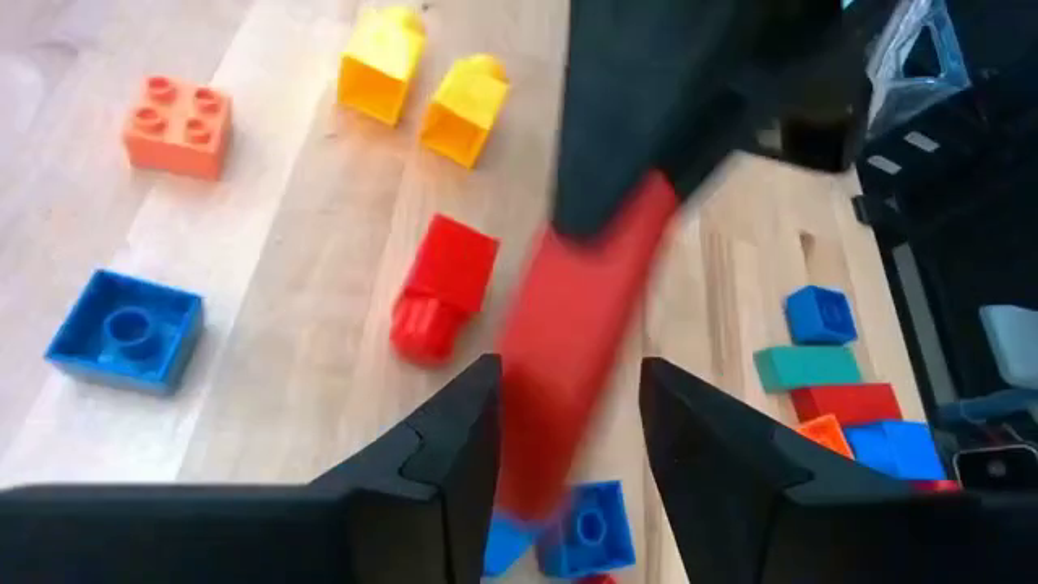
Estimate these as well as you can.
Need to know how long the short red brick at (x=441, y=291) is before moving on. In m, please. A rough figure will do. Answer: 0.06m
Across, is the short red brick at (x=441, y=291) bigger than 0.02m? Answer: yes
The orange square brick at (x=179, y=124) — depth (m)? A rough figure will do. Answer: 0.20m
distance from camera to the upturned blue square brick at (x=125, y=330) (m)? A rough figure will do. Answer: 0.17m
